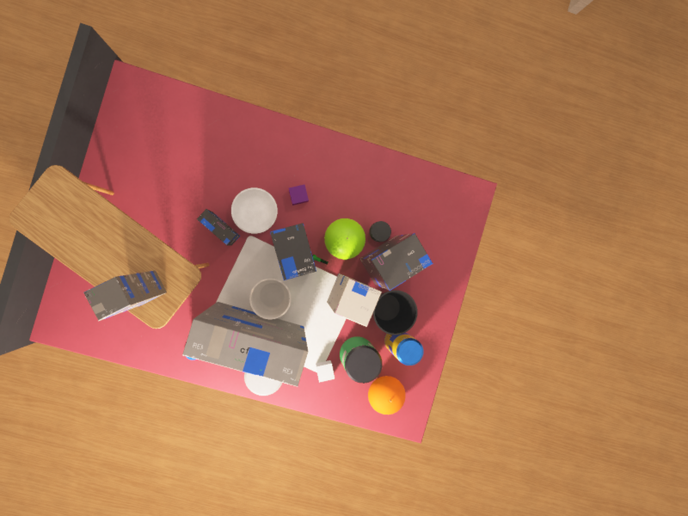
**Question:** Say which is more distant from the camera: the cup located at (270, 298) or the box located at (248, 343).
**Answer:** the cup

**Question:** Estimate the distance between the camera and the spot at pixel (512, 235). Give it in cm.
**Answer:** 190.4 cm

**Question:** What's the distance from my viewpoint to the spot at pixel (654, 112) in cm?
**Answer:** 195.4 cm

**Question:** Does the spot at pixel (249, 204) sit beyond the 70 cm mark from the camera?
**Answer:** yes

